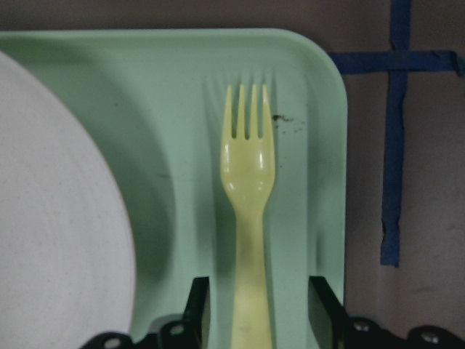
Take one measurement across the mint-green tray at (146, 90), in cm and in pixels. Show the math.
True span ≈ 13.2 cm
Opposite edges: (173, 30), (173, 313)
Span in the image = 313 - 30 = 283 px
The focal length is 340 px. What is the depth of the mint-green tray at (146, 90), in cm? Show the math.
Depth = focal length · true span / span in the image = 340 · 13.2 / 283 = 15.9 cm
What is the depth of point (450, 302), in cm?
18.1
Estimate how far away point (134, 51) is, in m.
0.15
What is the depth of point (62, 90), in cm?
15.0
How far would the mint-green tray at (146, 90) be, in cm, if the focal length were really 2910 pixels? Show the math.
Depth = focal length · true span / span in the image = 2910 · 13.2 / 283 = 135.7 cm
